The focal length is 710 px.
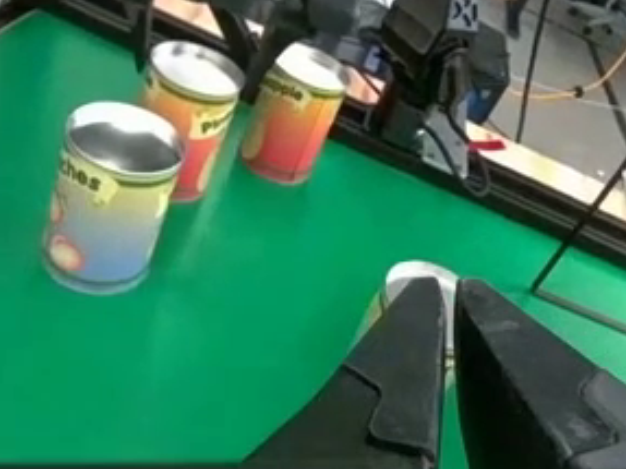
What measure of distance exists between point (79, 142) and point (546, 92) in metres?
3.378

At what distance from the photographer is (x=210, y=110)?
0.514 meters

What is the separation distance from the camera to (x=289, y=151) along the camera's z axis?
615 millimetres

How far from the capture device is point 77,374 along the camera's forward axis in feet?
1.358

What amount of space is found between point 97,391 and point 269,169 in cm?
27.2

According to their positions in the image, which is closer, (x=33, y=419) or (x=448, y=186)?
(x=33, y=419)

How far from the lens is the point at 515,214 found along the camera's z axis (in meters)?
0.741

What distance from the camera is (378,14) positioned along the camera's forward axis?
2.141 ft

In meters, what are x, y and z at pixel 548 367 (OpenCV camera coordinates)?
(0.025, 0.014, 0.074)

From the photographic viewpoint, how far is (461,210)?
0.713 metres

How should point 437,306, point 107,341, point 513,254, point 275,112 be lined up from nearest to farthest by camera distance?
point 437,306
point 107,341
point 275,112
point 513,254

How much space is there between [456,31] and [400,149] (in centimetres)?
15.1

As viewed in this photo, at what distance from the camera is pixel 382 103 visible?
70.6 centimetres

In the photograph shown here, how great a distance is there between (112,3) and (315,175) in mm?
286

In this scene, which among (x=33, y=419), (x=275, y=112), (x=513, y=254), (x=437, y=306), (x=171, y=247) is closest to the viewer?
(x=437, y=306)

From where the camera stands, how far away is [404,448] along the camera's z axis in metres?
0.060

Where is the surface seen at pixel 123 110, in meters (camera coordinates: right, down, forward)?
(-0.114, -0.076, 0.443)

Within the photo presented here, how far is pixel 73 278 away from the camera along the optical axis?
44.7 cm

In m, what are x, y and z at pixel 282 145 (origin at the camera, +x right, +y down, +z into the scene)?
(-0.025, -0.077, 0.611)

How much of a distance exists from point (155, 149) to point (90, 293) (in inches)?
4.03

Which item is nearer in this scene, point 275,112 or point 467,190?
point 275,112

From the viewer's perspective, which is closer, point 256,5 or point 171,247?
point 256,5

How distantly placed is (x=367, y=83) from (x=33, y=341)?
507 millimetres
